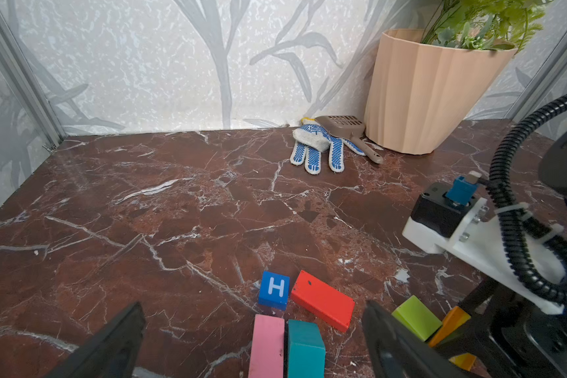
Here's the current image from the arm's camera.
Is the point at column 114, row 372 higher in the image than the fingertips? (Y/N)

N.

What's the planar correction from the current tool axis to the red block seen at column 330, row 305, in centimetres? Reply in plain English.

In the tool frame, pointing the fingers straight at the red block seen at column 330, row 305 calls for a shift of 8.2 cm right and 11.5 cm down.

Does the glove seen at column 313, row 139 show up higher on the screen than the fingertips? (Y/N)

Y.

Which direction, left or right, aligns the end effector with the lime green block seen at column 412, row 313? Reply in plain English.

Relative to the end effector, the lime green block seen at column 412, row 313 falls on the right.

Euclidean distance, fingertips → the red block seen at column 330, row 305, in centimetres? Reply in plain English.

The gap from the gripper tips to the red block seen at column 330, row 305 is around 16.8 cm.

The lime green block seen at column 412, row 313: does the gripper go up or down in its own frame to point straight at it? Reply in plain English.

In the gripper's frame, pointing straight at the lime green block seen at column 412, row 313 requires the gripper to move down.

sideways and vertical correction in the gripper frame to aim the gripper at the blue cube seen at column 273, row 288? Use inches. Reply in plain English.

To center the blue cube seen at column 273, row 288 on the tool axis, the gripper moves 1.0 in right and 4.3 in down.

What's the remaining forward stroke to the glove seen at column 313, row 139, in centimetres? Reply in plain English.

For the fingertips to be even with the glove seen at column 313, row 139, the arm must advance 38.2 cm.

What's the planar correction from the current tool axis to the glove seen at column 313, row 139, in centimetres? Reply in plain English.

To center the glove seen at column 313, row 139 on the tool axis, the gripper moves 13.1 cm right and 3.5 cm down.

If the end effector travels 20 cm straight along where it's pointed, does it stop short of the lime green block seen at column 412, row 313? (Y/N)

N.

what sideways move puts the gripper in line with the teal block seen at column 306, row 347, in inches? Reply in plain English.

The sideways correction needed to align the end effector with the teal block seen at column 306, row 347 is 1.9 in right.

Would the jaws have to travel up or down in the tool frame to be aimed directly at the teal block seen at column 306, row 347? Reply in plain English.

In the tool frame, pointing straight at the teal block seen at column 306, row 347 requires the gripper to move down.

